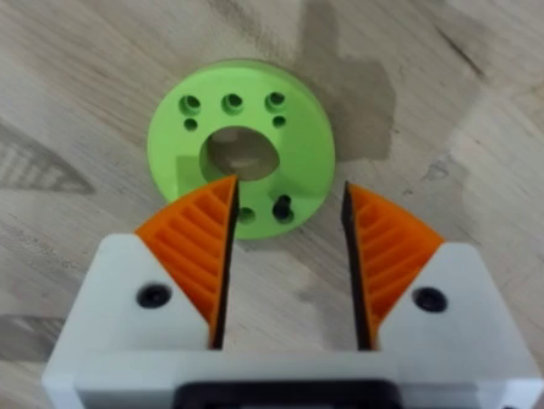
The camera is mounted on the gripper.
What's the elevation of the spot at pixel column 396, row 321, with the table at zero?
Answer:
140 mm
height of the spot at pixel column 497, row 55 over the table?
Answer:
0 mm
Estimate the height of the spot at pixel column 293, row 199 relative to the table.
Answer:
18 mm
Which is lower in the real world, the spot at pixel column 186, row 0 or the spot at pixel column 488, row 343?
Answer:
The spot at pixel column 186, row 0
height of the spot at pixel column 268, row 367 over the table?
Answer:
155 mm
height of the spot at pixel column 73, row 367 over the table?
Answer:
155 mm
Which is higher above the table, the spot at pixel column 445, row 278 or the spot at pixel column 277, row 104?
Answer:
The spot at pixel column 445, row 278
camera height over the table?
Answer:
207 mm
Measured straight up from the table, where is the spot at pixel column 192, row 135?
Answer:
20 mm
